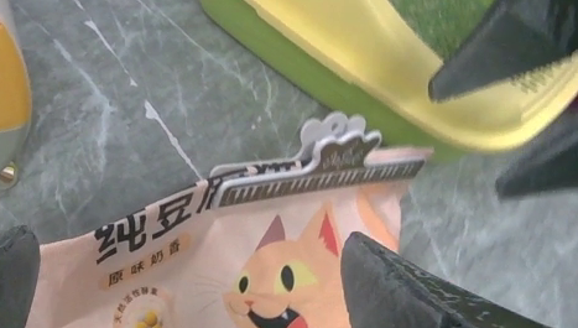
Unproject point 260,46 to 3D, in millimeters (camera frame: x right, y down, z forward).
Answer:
(-27, -108, 498)

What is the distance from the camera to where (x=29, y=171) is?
0.408 metres

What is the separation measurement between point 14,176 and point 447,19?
438 millimetres

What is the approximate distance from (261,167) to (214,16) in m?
0.281

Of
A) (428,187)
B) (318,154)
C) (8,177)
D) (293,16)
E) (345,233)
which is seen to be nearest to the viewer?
(318,154)

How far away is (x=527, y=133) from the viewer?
1.418 ft

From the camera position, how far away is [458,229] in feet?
1.551

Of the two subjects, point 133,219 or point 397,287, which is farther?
point 133,219

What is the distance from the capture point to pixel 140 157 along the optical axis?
438mm

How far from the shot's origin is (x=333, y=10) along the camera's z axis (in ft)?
1.367

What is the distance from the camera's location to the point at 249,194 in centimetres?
28.7

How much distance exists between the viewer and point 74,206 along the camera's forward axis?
402mm

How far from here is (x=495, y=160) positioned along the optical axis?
0.523 m

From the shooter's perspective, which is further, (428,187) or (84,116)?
(428,187)

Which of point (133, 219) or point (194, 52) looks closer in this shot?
point (133, 219)

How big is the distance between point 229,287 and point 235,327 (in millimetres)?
22

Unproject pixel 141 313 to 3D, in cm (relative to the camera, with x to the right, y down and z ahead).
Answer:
(-7.2, 7.4, 25.4)

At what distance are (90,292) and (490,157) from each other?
402mm

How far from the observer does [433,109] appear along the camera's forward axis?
417 millimetres

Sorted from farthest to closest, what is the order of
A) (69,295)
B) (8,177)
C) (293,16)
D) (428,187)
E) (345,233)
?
(428,187)
(293,16)
(8,177)
(345,233)
(69,295)

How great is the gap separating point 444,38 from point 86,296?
0.435m

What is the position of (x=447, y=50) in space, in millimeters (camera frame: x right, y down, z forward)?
(148, -108, 538)

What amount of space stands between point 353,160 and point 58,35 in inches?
13.01
